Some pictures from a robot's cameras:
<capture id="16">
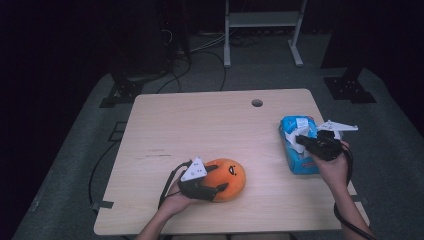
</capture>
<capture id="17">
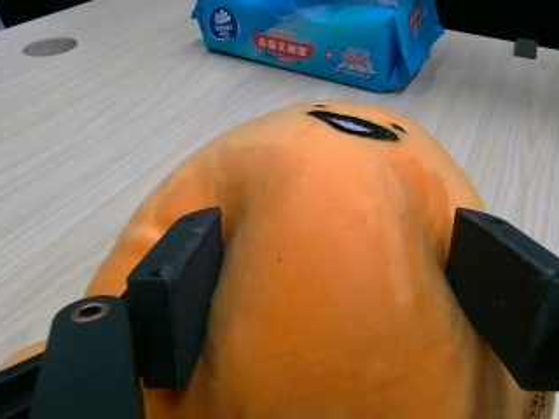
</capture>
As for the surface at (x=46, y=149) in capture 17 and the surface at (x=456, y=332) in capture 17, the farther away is the surface at (x=46, y=149) in capture 17.
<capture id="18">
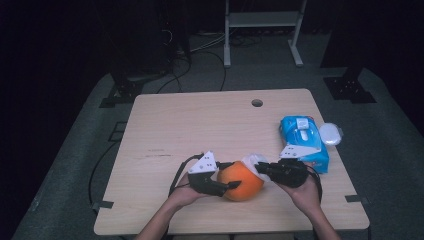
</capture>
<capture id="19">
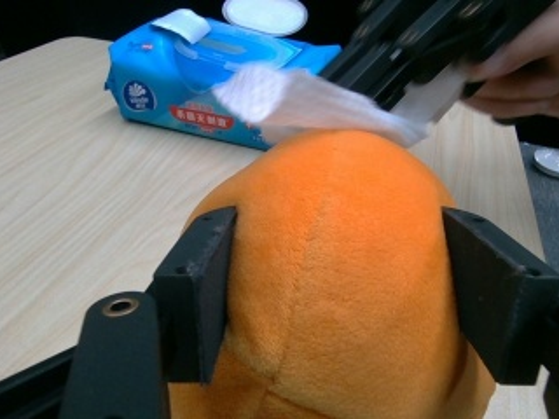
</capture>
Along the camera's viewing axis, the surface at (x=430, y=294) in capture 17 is 3.3 inches out.
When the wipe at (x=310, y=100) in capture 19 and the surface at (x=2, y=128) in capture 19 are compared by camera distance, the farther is the surface at (x=2, y=128) in capture 19.
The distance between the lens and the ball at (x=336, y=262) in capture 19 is 3.0 inches.
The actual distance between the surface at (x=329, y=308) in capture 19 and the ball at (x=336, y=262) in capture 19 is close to 0.4 inches.
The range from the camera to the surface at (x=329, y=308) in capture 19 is 2.9 inches.
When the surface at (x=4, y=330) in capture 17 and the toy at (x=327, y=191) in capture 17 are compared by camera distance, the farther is the surface at (x=4, y=330) in capture 17.
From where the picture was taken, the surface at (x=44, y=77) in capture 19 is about 17.7 inches away.
